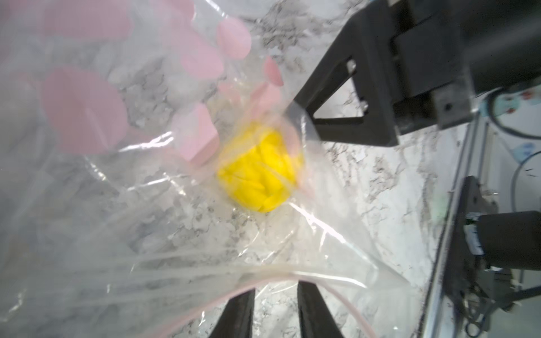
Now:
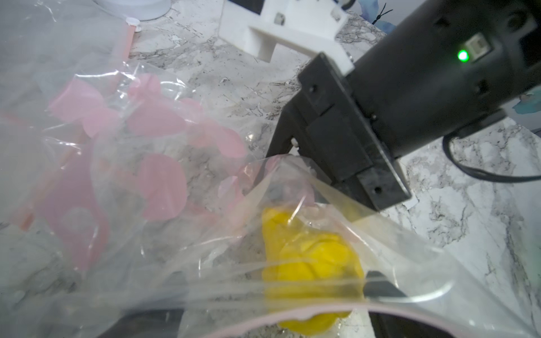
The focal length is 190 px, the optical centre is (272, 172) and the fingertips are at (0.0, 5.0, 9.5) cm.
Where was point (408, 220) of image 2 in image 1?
[356, 171]
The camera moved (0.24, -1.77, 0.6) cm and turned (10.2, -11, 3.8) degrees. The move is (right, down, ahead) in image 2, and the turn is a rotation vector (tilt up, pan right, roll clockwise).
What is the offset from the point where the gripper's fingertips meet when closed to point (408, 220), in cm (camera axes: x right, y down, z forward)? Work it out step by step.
In image 1: (356, 171)
Lens distortion: small, but non-square pixels can throw off triangulation
Estimated depth ≈ 19.3 cm
Right of the camera ≈ 13.8 cm
Down from the camera ≈ 4.6 cm
From the fingertips = (right, down, depth) − fingertips = (13.8, 4.6, 19.3) − (0.0, 5.0, 9.5) = (13.8, -0.4, 9.8) cm
Between the fingers? no
